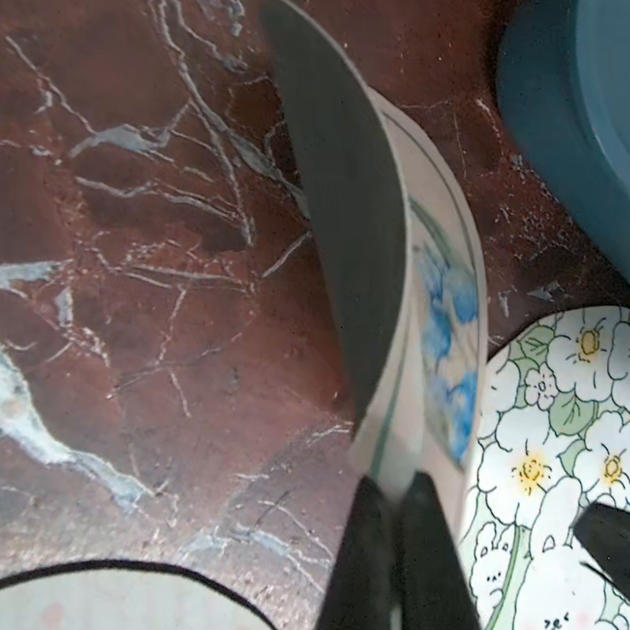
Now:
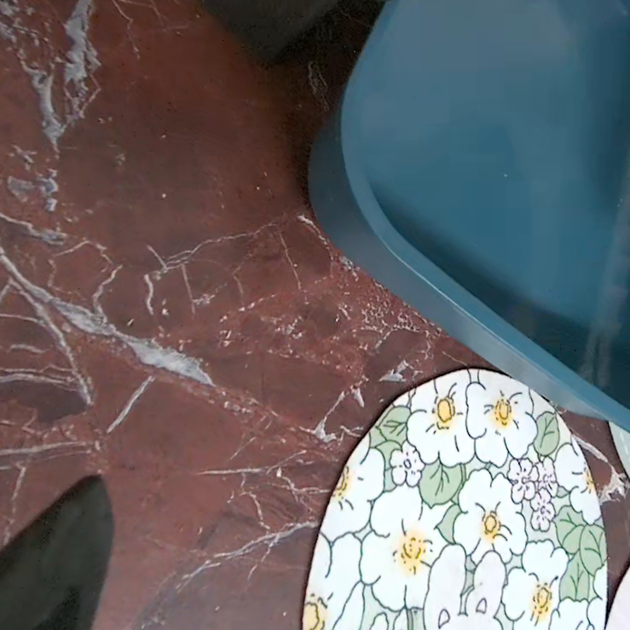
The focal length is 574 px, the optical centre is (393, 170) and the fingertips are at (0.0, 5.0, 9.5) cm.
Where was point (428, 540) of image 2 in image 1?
[548, 466]
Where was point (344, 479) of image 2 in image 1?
[478, 384]
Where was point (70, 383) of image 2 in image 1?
[234, 219]
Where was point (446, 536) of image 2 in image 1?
[566, 467]
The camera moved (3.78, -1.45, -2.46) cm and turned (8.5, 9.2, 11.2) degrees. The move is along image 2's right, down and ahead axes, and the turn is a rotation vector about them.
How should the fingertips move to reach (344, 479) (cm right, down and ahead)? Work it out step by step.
Same point in image 1: (478, 384)
Lens distortion: small
With the camera's turn undone = (478, 384) rotated by (-8.5, -9.2, -11.2) degrees = (439, 469)
Shift in x = 439 - 344 = 95 px
Pixels from centre = 439 - 393 = 46 px
Depth = (focal length · move right - pixels from centre · move ahead) / shift = (574 · 3.78 - 46 · (-2.46)) / 95 = (2169.72 - (-113.16)) / 95 = 2282.88 / 95 = 24.0 cm
Right of the camera ≈ -2.0 cm
Down from the camera ≈ 12.1 cm
From the fingertips = (right, down, depth) - fingertips = (-2.0, 12.1, 24.0) - (0.0, 5.0, 9.5) = (-2.0, 7.1, 14.5) cm
Between the fingers? no
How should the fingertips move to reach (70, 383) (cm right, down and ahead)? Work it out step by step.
Same point in image 1: (234, 219)
Lens distortion: small
With the camera's turn undone = (234, 219) rotated by (-8.5, -9.2, -11.2) degrees = (146, 354)
Shift in x = 146 - 70 = 76 px
Pixels from centre = 146 - 393 = -247 px
Depth = (focal length · move right - pixels from centre · move ahead) / shift = (574 · 3.78 - (-247) · (-2.46)) / 76 = (2169.72 - 607.62) / 76 = 1562.1 / 76 = 20.6 cm
Right of the camera ≈ -11.7 cm
Down from the camera ≈ 7.1 cm
From the fingertips = (right, down, depth) - fingertips = (-11.7, 7.1, 20.6) - (0.0, 5.0, 9.5) = (-11.7, 2.1, 11.1) cm
Between the fingers? no
